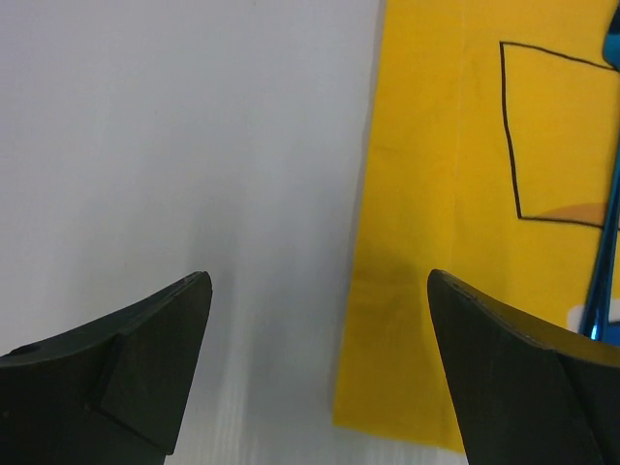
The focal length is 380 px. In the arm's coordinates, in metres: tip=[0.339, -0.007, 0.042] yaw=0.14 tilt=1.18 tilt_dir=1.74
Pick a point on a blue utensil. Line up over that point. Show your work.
Blue utensil: at (595, 324)
Where the gripper would land: (322, 291)
Offset right in the picture ≈ 0.113 m
Offset up in the picture ≈ -0.016 m
Picture right, in the arm's axes = (cos(yaw), sin(yaw)) = (cos(0.14), sin(0.14)) = (0.990, 0.140)
Picture up, in the arm's axes = (-sin(yaw), cos(yaw)) = (-0.140, 0.990)
Move = offset right · picture right + offset up · picture up = 0.113 · (0.990, 0.140) + (-0.016) · (-0.140, 0.990) = (0.114, 0.000) m
New position = tip + move = (0.339, -0.007) + (0.114, 0.000) = (0.453, -0.007) m
Length of the move = √(0.114² + 0.000²) = 0.114 m
Already lined up (within 0.02 m)? 0.114 ≥ 0.02, so no
